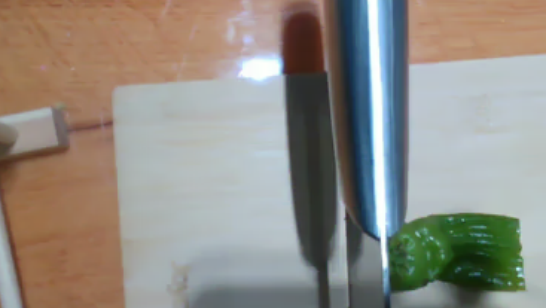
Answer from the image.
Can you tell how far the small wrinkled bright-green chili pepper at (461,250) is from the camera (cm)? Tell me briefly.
Estimated at 28.2 cm.

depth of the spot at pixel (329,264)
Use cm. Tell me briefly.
Around 29.9 cm.

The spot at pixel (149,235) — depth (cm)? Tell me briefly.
30.2 cm, roughly.

